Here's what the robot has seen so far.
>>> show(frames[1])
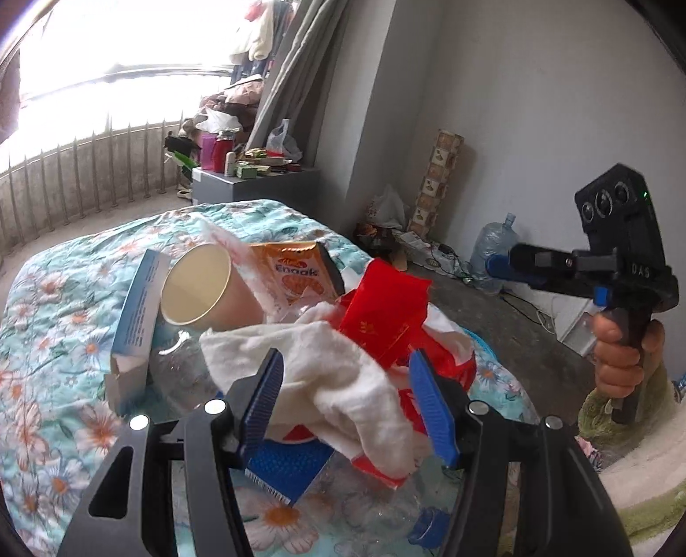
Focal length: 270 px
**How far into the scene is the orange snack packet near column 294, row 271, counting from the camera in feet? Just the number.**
0.8

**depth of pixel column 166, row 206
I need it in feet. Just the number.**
5.3

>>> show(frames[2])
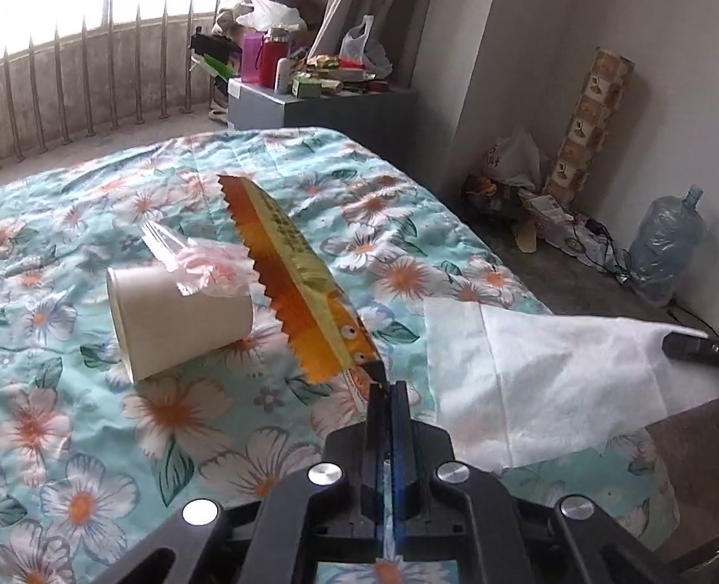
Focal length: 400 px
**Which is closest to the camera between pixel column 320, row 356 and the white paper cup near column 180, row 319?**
pixel column 320, row 356

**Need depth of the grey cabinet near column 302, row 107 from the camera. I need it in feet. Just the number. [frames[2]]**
3.3

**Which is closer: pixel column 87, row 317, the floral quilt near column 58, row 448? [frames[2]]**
floral quilt near column 58, row 448

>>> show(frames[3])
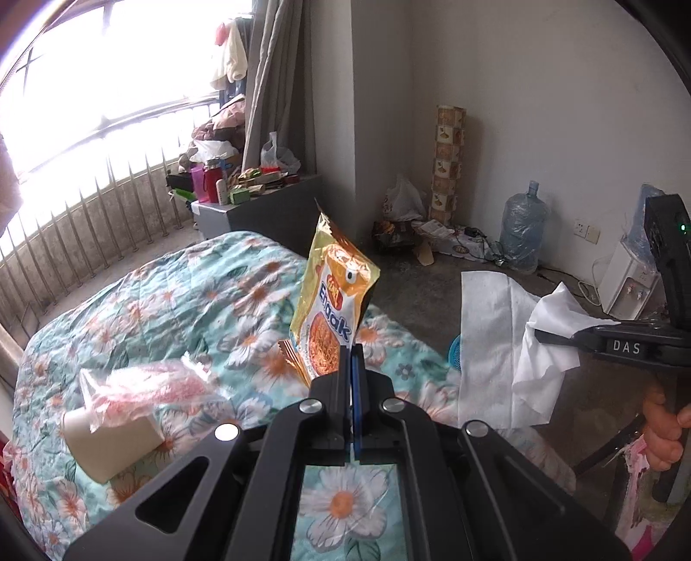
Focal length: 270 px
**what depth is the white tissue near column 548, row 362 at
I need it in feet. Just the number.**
0.4

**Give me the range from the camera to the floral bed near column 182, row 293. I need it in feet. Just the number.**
1.0

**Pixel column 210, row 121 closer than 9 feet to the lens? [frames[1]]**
yes

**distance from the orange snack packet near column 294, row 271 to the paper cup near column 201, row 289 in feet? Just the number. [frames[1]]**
0.3

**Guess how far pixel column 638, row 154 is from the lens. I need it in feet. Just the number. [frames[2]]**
4.2

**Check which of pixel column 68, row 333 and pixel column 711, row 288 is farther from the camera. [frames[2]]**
pixel column 711, row 288

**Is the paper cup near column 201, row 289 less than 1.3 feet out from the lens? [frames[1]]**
yes

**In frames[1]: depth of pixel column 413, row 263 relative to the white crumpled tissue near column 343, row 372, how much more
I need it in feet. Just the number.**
4.6

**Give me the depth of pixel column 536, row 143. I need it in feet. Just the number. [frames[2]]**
5.3

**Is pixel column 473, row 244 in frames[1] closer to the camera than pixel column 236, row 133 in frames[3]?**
no

